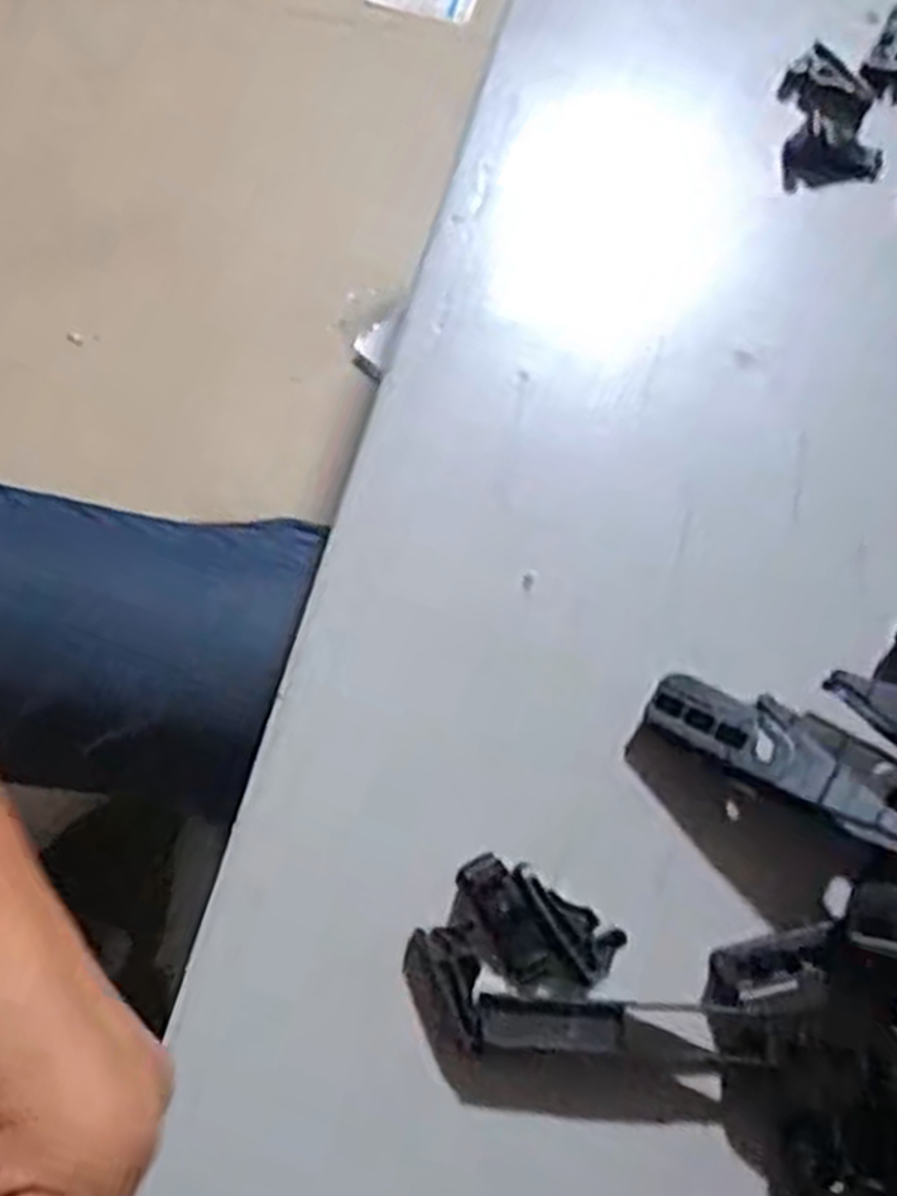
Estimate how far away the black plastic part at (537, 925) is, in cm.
26.2
